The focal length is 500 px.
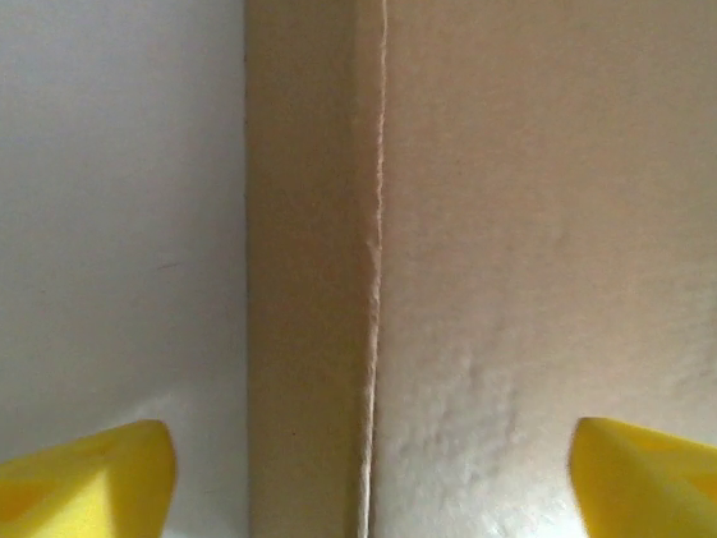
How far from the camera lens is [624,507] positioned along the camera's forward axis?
7.6cm

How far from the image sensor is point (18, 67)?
9.1 centimetres

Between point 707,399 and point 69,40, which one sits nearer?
point 69,40

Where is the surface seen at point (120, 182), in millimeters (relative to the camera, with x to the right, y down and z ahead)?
(-49, -18, 103)

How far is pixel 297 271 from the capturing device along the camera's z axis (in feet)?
0.331

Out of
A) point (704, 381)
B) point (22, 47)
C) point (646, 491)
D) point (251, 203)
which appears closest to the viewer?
point (646, 491)

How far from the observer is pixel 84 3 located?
3.73 inches

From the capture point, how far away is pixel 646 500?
0.229 ft

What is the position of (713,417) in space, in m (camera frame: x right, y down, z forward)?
(0.122, 0.051, 0.171)

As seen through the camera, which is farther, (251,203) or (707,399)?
(707,399)

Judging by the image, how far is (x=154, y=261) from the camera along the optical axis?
10.9 cm

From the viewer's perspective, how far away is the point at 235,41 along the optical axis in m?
0.111

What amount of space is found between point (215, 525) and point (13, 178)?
0.304ft

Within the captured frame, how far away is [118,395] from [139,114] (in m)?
0.060

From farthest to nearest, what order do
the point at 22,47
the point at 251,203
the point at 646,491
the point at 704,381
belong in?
1. the point at 704,381
2. the point at 251,203
3. the point at 22,47
4. the point at 646,491

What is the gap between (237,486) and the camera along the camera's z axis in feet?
0.422

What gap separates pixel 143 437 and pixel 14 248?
0.147ft

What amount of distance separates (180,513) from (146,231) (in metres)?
0.068

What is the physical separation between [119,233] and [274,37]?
5.1cm

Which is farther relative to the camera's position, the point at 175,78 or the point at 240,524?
the point at 240,524

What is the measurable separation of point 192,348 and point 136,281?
0.79 inches

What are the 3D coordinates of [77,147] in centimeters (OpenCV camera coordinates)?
(-5.5, -2.4, 9.8)

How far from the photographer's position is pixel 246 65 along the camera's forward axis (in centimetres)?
11.2
